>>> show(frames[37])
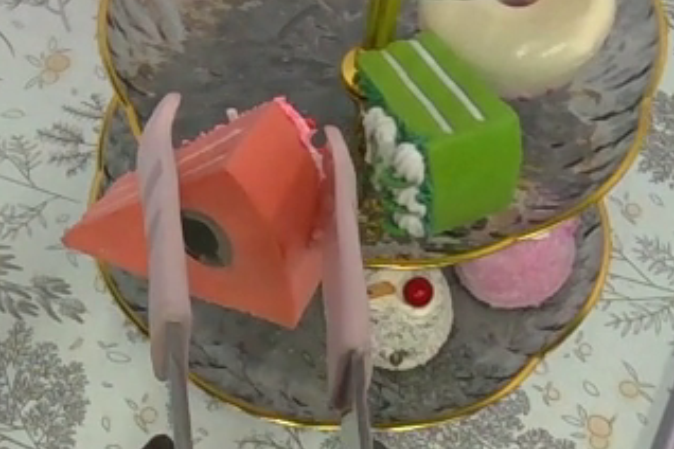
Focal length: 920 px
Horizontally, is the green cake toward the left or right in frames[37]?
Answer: right
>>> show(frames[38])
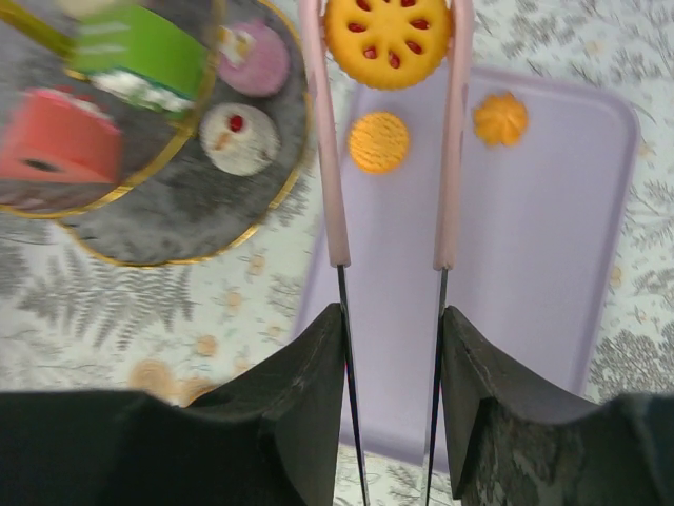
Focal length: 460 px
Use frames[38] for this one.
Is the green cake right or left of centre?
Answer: left
